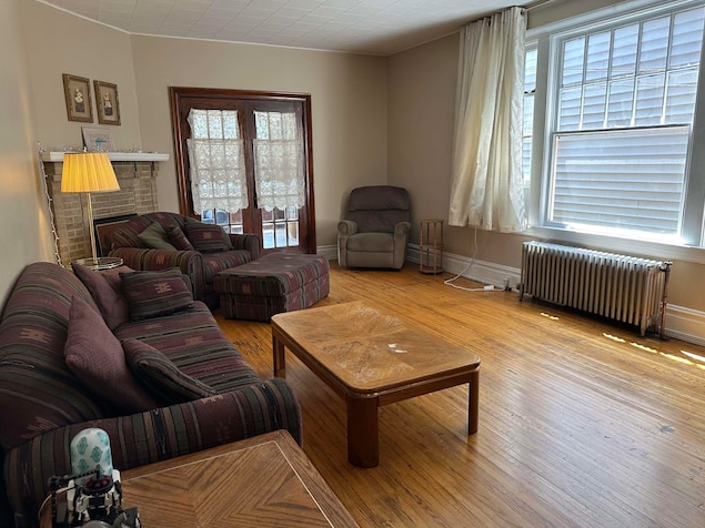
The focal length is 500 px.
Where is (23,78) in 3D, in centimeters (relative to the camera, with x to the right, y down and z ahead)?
(-241, -136, 370)

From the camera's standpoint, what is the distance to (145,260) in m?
4.14

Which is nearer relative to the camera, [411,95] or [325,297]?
[325,297]

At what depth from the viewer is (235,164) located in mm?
6045

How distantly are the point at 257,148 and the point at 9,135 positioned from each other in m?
3.57

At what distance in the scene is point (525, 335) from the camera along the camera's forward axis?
3785mm

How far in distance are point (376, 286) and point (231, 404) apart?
3.82 meters

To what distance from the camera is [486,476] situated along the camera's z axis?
2108 mm

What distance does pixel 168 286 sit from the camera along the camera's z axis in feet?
10.0

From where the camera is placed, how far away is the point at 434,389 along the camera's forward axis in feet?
7.40

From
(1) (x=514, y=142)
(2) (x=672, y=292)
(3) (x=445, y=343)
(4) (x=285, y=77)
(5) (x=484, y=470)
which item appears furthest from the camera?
(4) (x=285, y=77)

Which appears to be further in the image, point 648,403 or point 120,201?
point 120,201

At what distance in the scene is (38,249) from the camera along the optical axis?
10.7ft

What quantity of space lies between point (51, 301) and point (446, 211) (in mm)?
4596

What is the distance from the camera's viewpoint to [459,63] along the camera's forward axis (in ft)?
17.6

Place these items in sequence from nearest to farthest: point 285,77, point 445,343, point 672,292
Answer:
point 445,343, point 672,292, point 285,77

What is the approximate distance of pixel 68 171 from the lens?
349 centimetres

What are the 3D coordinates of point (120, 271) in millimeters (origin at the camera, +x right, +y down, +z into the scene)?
(-1488, 46, 3231)

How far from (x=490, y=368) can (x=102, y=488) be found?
2595mm

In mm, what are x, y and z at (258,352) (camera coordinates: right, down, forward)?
(-656, 614, 3503)

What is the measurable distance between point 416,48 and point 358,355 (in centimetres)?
484

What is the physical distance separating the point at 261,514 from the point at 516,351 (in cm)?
271

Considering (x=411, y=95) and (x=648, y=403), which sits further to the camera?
(x=411, y=95)
